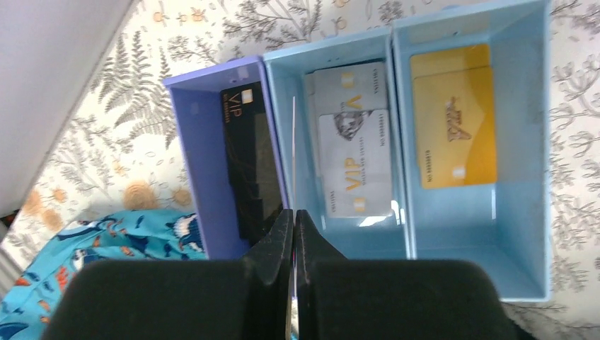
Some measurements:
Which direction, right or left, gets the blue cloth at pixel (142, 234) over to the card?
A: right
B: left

A

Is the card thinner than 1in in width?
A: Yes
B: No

B

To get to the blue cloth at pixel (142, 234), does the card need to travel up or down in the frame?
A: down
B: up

A

